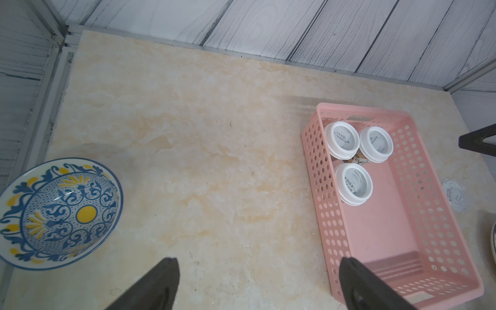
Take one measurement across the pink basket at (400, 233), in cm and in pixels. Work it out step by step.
Real size: about 25.5 cm
Edges: (317, 218), (444, 194)
Apparent size = sqrt((444 - 317)^2 + (218 - 194)^2) = 129 px
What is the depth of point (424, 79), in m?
0.611
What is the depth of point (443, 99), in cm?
61.5
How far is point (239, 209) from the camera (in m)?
0.306
